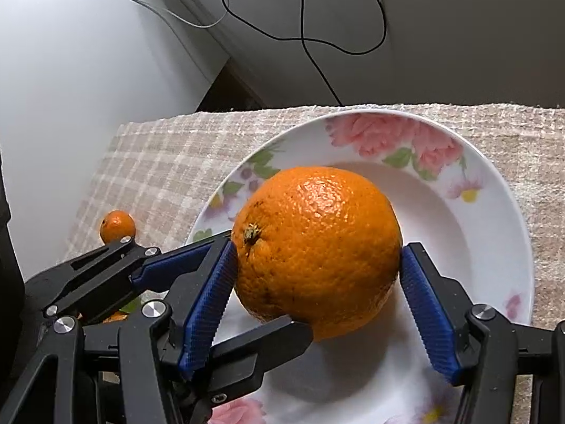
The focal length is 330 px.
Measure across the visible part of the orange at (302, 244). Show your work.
Real size ≈ 6.5 cm
Edge pixels: (235, 220), (395, 278)
Size in pixels = √((395 − 235)² + (278 − 220)²) = 170 px
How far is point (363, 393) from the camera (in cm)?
11.3
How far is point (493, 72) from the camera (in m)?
0.464
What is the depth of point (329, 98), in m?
0.699
